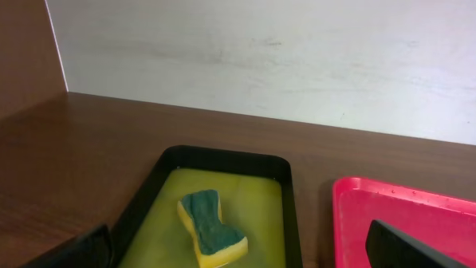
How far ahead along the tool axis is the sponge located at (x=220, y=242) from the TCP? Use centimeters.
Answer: 12.1 centimeters.
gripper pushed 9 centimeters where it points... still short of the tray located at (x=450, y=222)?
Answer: Yes.
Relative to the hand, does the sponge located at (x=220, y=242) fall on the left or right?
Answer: Left.
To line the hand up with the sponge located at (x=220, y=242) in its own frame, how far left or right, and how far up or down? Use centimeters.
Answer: Left 2.1 centimeters, down 13.2 centimeters.
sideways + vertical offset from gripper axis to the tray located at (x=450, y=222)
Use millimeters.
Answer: Right 290 millimeters, down 181 millimeters.
